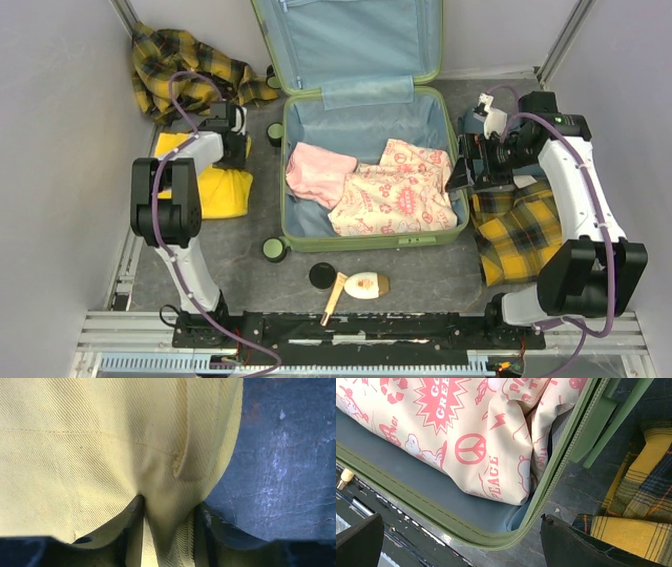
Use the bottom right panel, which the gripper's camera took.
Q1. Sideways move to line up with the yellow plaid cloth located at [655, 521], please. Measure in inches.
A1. 6.6 inches right

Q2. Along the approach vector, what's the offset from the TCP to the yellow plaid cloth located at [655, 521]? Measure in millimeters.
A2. 45 millimeters

